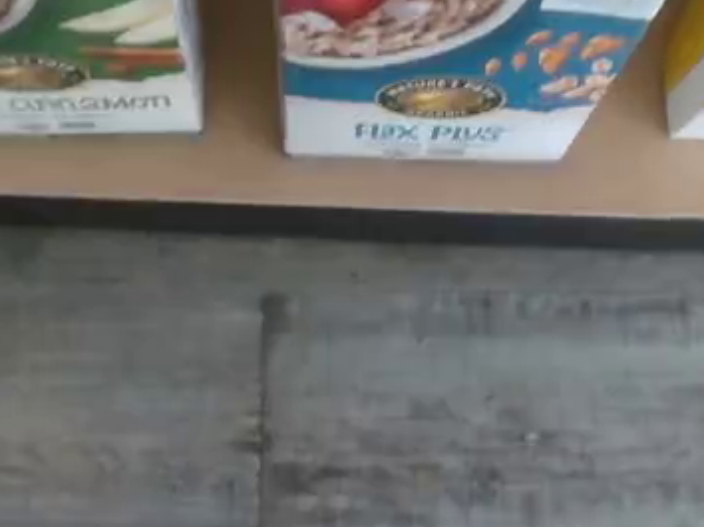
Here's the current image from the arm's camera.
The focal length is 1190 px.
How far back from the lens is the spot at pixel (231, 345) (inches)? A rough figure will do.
about 24in
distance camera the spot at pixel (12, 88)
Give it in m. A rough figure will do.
about 0.48m
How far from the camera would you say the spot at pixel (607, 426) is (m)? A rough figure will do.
about 0.61m
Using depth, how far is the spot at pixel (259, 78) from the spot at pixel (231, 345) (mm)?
about 143mm
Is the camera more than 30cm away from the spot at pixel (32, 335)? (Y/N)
Y
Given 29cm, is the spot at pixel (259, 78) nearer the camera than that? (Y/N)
N
